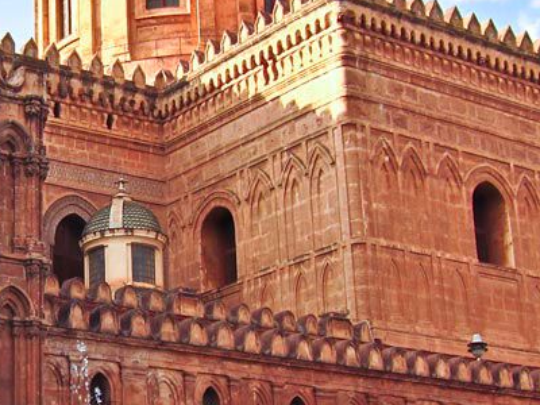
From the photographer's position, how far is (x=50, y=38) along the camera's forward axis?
124ft

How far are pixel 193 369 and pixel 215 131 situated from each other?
10.3 m

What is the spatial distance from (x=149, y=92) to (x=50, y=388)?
13847 millimetres

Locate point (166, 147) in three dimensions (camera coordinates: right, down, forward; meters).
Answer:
(-2.33, -1.25, 32.44)

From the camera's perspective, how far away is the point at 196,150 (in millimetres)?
31624

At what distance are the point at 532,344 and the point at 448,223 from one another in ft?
9.75

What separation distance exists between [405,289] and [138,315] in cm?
774

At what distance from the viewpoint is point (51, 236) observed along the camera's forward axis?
30.4 metres

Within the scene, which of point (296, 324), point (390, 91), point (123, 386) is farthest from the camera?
point (390, 91)

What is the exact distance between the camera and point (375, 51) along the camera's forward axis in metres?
28.9

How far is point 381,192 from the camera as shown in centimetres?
2786

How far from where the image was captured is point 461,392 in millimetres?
25476

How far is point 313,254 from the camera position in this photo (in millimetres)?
27904

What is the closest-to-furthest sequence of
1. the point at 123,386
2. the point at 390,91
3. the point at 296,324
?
the point at 123,386, the point at 296,324, the point at 390,91

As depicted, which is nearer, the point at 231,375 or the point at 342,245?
the point at 231,375

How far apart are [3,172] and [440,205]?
11.9 m

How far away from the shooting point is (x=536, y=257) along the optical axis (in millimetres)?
30523

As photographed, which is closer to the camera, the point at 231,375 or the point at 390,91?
the point at 231,375

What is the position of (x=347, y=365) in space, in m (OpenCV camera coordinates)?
(1.26, 2.68, 23.84)

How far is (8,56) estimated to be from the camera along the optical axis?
26.9 meters

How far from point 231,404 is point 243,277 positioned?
7718mm

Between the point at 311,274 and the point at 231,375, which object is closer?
the point at 231,375

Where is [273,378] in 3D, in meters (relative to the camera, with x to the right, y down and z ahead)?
(0.05, 2.79, 22.73)
